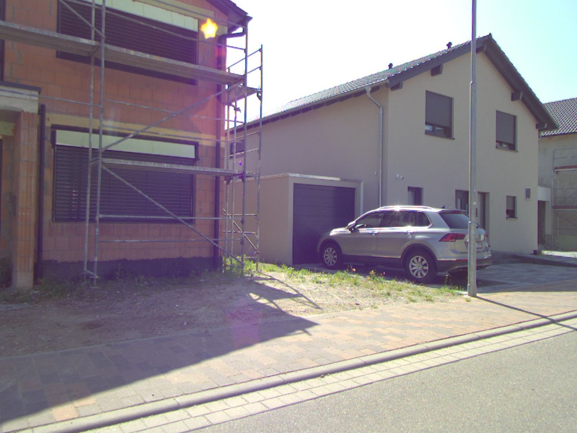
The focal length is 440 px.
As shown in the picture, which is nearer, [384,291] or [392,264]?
[384,291]

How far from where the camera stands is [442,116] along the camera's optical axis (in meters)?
15.8

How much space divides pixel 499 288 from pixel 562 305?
1443 millimetres

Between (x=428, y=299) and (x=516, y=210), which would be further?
(x=516, y=210)

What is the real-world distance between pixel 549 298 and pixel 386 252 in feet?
10.5

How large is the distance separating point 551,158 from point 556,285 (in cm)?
1910

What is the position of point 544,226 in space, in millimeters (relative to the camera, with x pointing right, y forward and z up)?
(14495, 25567, -540)

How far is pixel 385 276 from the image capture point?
10386 mm

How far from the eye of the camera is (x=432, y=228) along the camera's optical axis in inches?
388

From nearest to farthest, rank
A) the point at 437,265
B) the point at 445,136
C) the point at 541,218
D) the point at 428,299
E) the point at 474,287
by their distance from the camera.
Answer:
1. the point at 428,299
2. the point at 474,287
3. the point at 437,265
4. the point at 445,136
5. the point at 541,218

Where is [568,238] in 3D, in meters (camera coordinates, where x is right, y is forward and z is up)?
(15.41, 25.05, -1.11)

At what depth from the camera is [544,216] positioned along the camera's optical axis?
84.0 ft

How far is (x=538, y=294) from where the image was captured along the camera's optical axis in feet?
28.0

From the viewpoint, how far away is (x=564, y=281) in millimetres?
10132

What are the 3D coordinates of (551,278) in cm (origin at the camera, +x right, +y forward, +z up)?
(608, 1049, -135)

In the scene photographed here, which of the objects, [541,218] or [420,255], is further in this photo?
[541,218]

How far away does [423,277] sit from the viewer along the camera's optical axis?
32.9 ft

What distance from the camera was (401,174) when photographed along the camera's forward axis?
14.4m

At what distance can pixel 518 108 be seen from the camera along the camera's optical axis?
1888cm

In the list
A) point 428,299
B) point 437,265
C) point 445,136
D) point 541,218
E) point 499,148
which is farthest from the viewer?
point 541,218

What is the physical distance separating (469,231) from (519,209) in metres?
12.3

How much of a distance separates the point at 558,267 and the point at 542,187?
1440cm

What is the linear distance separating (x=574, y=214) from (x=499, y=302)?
69.2 feet
